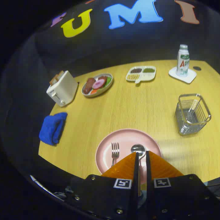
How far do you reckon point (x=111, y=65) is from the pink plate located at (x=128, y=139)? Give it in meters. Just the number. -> 0.687
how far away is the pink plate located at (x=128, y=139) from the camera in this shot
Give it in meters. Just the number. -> 0.294
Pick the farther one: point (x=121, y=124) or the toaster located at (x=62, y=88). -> toaster located at (x=62, y=88)
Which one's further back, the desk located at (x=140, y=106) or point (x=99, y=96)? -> point (x=99, y=96)
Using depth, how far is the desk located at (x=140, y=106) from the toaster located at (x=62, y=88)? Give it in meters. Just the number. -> 0.430
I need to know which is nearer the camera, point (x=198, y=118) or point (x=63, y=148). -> point (x=198, y=118)
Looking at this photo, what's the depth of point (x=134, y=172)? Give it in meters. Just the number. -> 0.081
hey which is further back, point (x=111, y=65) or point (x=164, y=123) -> point (x=111, y=65)
